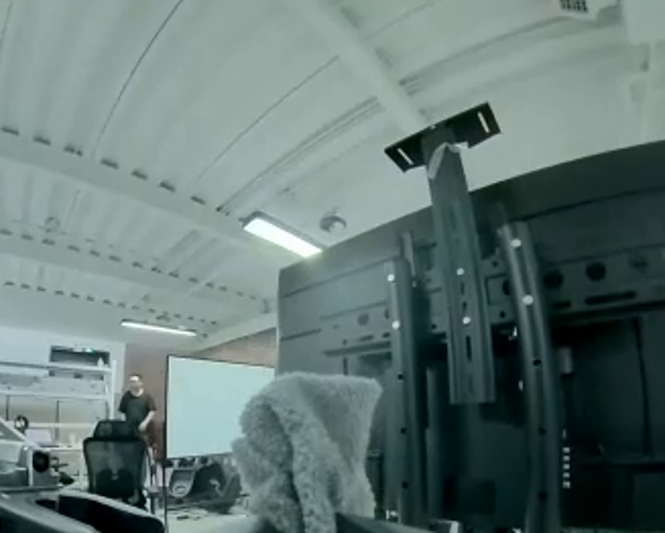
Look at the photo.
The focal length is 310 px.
Tell me how far into the scene the grey cloth at (306, 452) sits, measured from the camera. Report lengths in centimetres. Round it. Format: JSON
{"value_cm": 8}

What's the z-distance of pixel (297, 416) from the camera? Report lengths in centimetres. Round it. Format: JSON
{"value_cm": 9}

Depth to pixel (125, 251), please. Report lengths in centimetres. Round it. Format: JSON
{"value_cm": 308}

Which of the two, pixel (279, 230) or pixel (409, 352), is further from the camera? Format: JSON
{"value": "pixel (279, 230)"}

Ranking pixel (169, 127) and pixel (365, 375) by distance from the camera, which comes out farther? Format: JSON
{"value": "pixel (169, 127)"}

